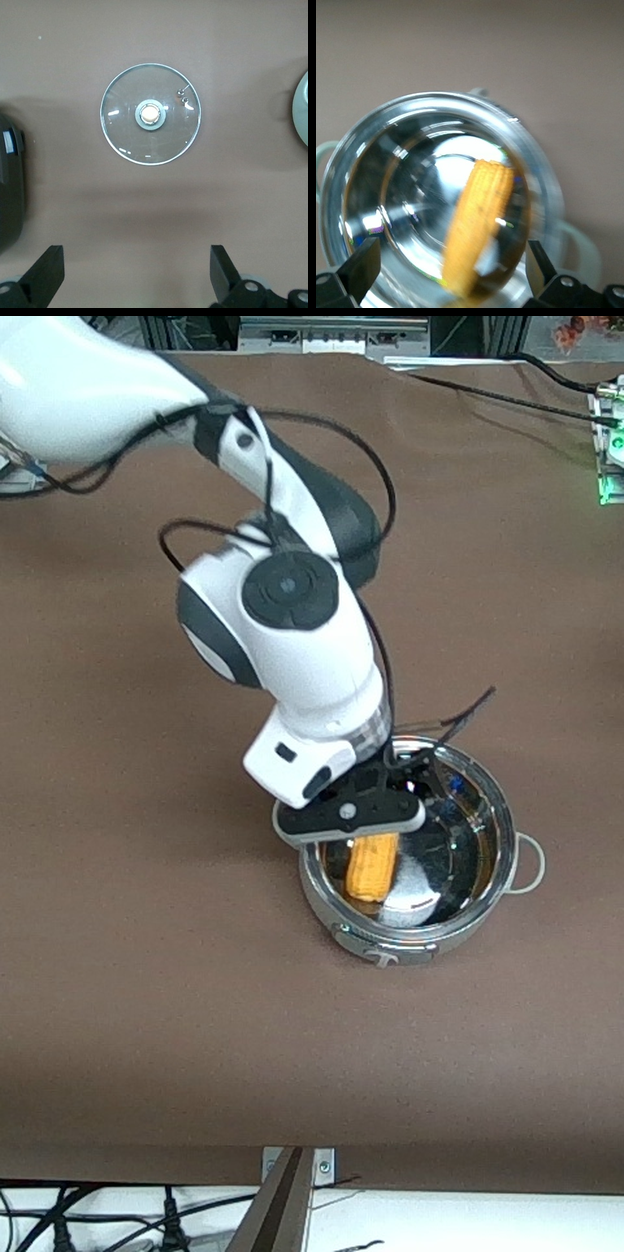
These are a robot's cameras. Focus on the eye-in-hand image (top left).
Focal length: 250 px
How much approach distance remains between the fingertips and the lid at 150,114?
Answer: approximately 15.2 in
